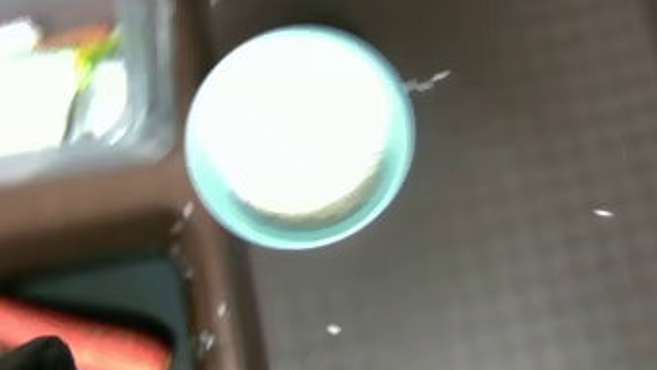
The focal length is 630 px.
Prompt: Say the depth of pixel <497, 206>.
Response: 37.2 cm

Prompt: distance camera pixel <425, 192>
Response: 37.7 cm

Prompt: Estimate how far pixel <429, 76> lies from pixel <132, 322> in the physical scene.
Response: 22.9 cm

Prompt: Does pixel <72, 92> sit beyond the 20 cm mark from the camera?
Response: yes

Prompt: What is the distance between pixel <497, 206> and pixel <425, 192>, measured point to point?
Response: 4.4 cm

